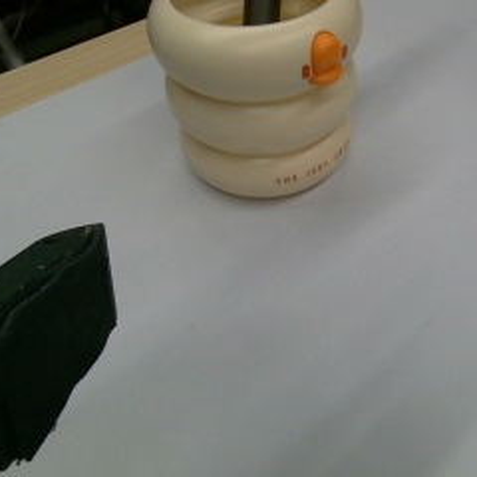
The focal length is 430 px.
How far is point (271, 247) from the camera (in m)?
0.23
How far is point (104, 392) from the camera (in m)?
0.18
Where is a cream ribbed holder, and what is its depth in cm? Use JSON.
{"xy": [261, 80], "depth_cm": 18.4}
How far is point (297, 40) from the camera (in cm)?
17.5
